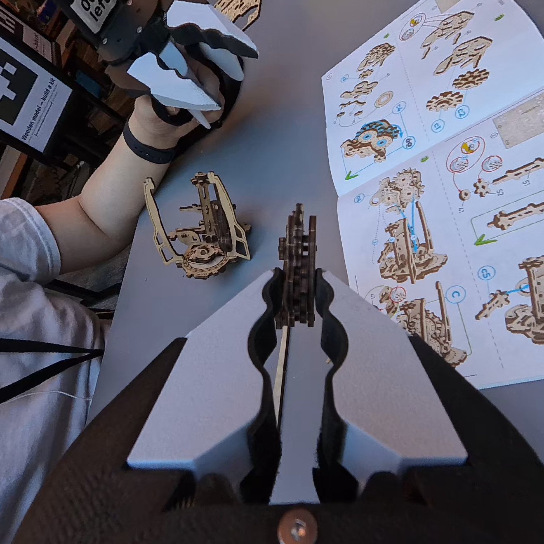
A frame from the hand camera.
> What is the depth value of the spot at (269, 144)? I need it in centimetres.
35.2 centimetres
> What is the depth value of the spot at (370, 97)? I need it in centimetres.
26.9 centimetres
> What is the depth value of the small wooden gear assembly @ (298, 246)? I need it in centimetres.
13.7 centimetres
